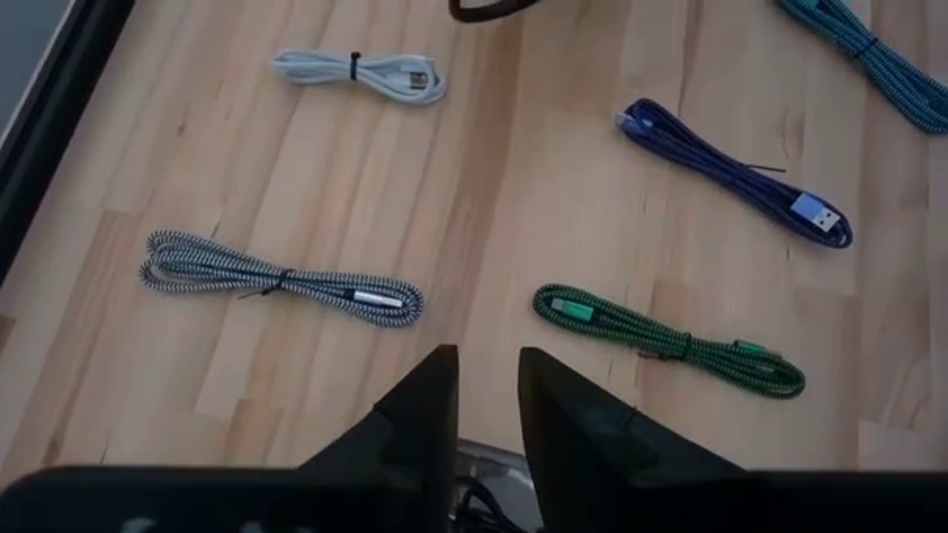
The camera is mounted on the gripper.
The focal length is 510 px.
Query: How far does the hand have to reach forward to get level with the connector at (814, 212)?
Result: 22.9 centimeters along the approach axis.
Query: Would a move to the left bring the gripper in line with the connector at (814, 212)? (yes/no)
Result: no
